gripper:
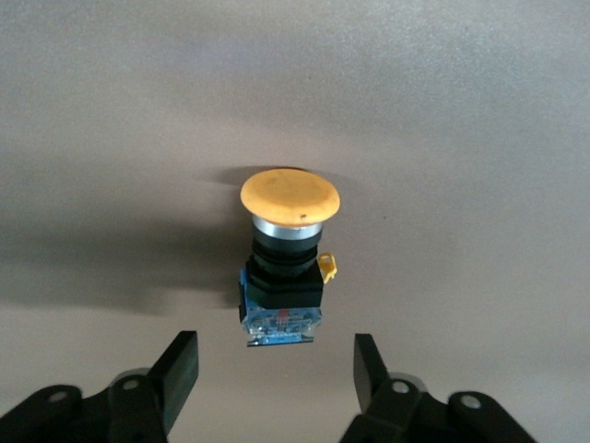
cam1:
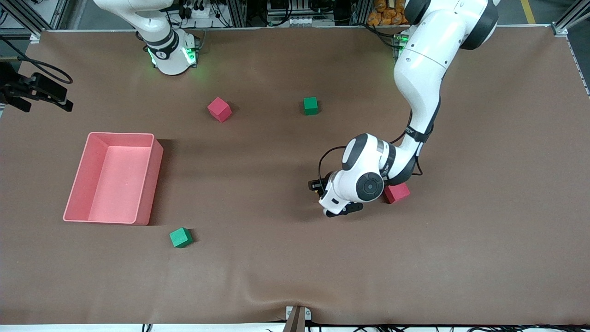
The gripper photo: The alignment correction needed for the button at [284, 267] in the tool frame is zero inches right and two inches up.
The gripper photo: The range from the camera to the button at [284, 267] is six inches.
